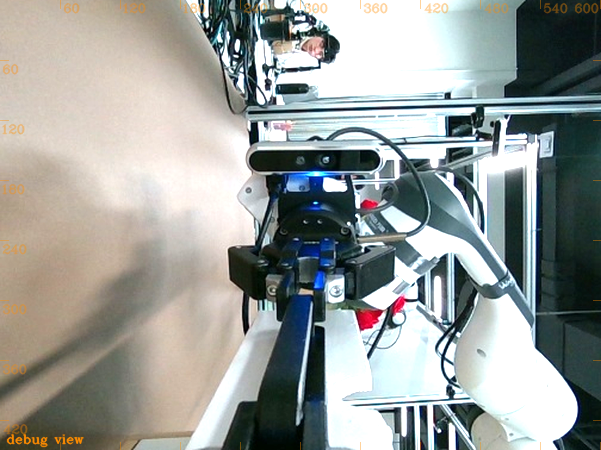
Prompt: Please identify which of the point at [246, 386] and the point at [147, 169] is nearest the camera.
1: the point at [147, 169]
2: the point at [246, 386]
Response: 2: the point at [246, 386]

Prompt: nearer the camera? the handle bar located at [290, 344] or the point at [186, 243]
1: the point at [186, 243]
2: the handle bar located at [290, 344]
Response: 2: the handle bar located at [290, 344]

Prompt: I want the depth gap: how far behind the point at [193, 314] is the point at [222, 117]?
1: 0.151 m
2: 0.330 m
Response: 2: 0.330 m

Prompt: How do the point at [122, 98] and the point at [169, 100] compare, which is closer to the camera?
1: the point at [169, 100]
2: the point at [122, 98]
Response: 2: the point at [122, 98]

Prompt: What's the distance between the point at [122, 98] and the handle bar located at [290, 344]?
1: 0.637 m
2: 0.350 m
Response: 2: 0.350 m

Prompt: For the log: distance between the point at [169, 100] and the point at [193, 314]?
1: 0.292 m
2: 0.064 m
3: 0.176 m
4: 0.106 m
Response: 1: 0.292 m

